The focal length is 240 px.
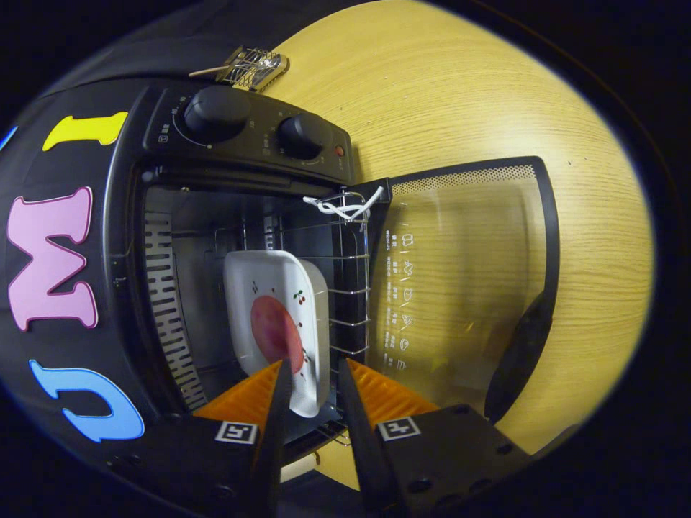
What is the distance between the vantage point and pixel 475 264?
15.8cm

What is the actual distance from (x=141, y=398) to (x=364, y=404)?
0.116m

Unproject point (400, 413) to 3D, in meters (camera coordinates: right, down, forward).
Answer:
(0.027, 0.076, 0.079)

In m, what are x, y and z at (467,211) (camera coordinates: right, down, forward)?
(0.093, -0.042, 0.159)

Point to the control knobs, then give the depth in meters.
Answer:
(301, 137), 0.128 meters

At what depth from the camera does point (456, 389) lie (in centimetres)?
16.5

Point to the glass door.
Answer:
(466, 280)

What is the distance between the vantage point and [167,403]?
76 millimetres

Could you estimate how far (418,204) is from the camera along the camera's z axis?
0.601 ft

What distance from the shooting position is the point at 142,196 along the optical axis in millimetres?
77

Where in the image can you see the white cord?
(347, 211)

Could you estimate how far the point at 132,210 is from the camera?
7.1 cm

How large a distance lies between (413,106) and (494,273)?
0.181 m

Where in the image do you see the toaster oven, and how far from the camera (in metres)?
[236, 237], 0.286 metres

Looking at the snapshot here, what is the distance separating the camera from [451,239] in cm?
16.9

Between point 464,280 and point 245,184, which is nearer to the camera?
point 245,184

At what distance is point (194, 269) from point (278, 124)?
0.754ft

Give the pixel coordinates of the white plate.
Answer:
[280,288]

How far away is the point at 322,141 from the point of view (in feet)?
0.459

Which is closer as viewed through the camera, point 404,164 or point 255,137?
point 255,137

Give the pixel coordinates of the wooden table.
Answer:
[459, 93]

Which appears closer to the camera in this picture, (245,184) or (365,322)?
(245,184)

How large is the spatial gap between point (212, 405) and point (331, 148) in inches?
8.12
